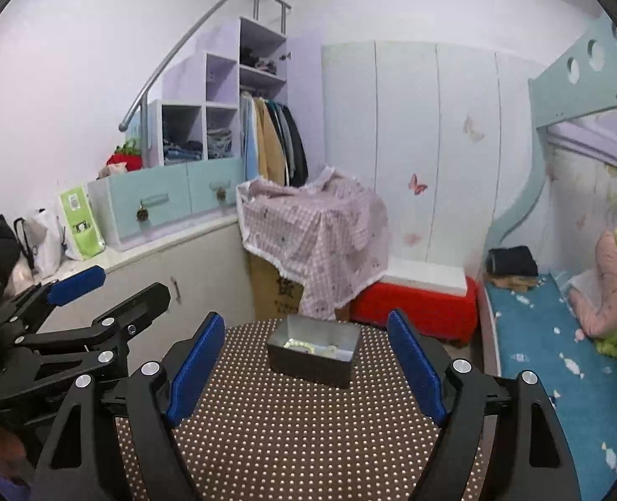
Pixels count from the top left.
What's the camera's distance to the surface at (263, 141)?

52.0 inches

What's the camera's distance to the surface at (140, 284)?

31.6 inches

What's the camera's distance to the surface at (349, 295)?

50.7 inches

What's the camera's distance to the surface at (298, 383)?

15.6 inches

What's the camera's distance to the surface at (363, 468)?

9.4 inches

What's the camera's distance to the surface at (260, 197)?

49.0 inches

